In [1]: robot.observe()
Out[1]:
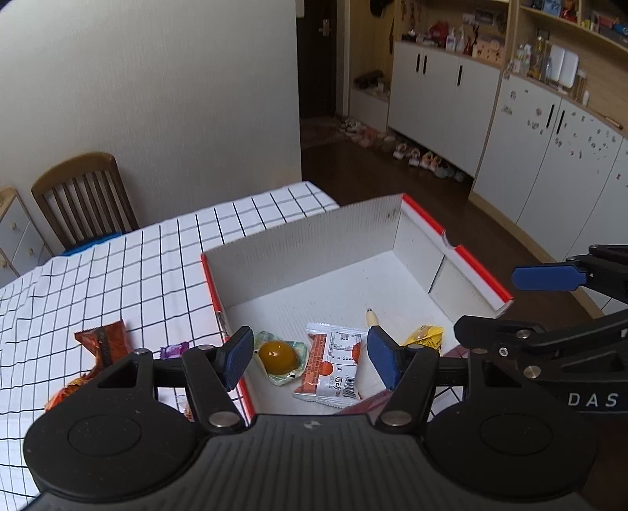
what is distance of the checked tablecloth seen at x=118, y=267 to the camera 16.6 inches.
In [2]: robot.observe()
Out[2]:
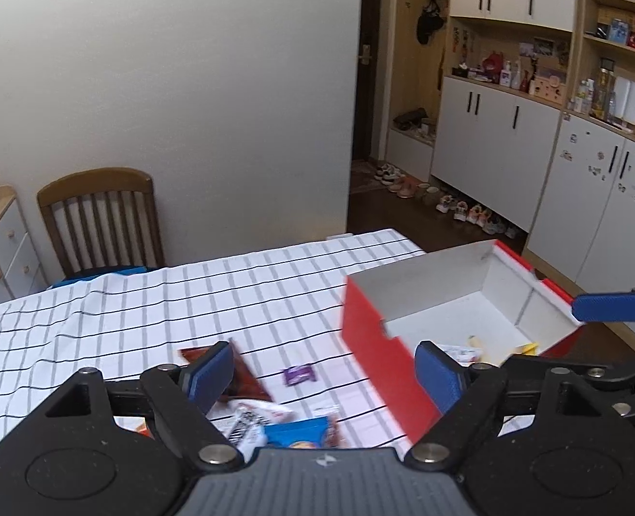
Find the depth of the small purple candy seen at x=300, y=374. 16.5 inches.
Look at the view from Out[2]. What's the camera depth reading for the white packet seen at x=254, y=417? 12.9 inches.
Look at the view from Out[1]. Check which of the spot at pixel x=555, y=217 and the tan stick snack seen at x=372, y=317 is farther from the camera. The spot at pixel x=555, y=217.
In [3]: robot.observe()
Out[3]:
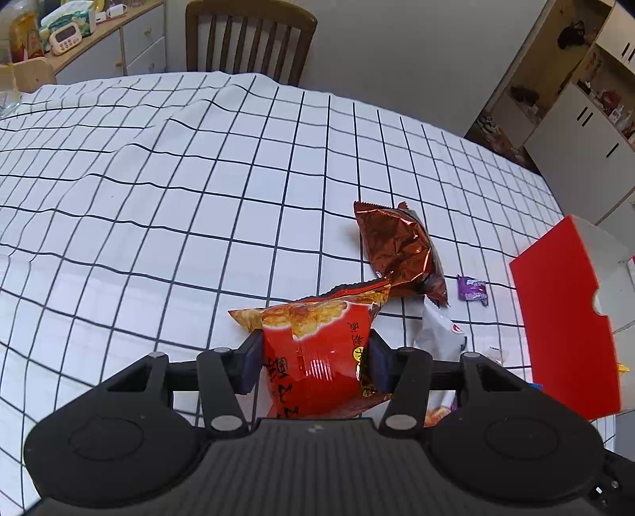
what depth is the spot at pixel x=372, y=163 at 12.6 inches.
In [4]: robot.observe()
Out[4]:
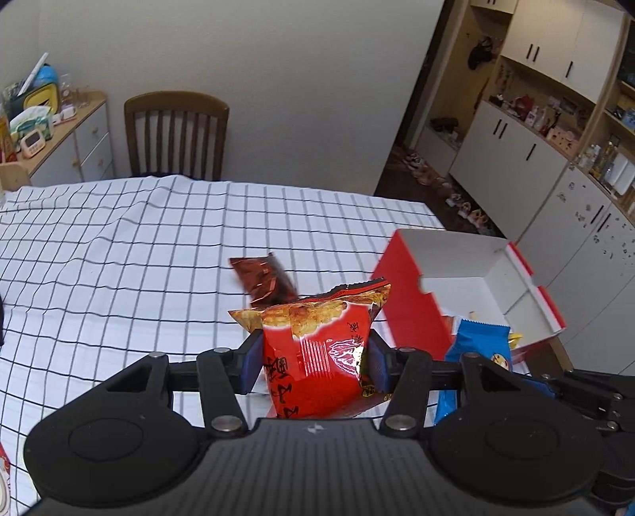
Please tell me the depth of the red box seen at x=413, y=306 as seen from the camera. 13.7 inches.
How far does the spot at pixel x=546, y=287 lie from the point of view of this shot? 58.3 inches.
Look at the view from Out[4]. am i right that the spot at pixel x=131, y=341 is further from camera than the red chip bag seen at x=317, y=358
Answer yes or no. Yes.
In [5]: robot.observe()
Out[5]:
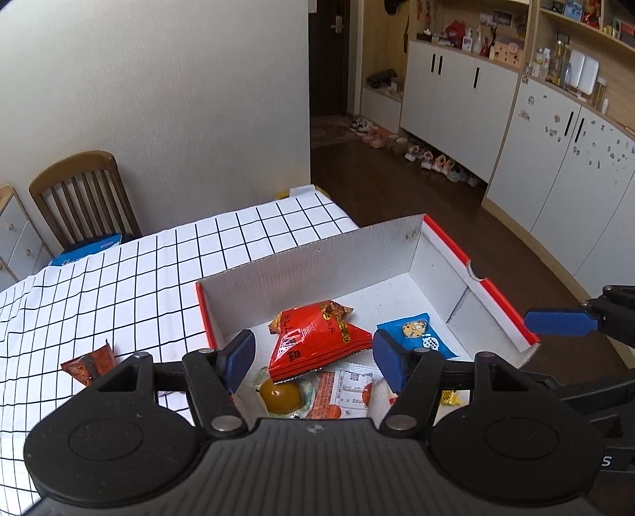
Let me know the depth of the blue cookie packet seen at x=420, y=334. 11.5 inches.
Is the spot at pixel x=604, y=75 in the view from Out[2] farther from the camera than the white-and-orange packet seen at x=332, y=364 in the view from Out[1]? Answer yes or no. Yes.
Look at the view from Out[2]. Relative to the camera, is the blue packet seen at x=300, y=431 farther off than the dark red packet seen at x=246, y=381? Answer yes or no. No.
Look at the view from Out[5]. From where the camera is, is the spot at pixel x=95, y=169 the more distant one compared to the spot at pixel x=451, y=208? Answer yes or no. No.
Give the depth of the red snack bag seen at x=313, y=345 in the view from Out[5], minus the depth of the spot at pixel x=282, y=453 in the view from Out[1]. 8.5 inches.
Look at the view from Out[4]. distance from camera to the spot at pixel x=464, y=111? 92.7 inches.
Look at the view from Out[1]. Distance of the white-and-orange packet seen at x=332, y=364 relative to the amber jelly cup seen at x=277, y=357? 2.3 inches.
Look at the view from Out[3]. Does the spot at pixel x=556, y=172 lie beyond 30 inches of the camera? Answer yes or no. Yes.
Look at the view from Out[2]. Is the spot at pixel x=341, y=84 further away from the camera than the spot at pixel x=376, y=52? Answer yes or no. No.
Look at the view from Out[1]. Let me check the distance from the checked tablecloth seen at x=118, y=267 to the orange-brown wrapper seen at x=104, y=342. 7.4 inches.
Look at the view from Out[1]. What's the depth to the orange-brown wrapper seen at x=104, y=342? 10.9 inches.
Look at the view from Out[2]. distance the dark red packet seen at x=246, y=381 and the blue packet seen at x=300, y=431 3.9 inches.
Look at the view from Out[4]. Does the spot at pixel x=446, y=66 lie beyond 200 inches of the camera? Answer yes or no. No.
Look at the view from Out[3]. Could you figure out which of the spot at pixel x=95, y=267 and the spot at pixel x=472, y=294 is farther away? The spot at pixel x=472, y=294.
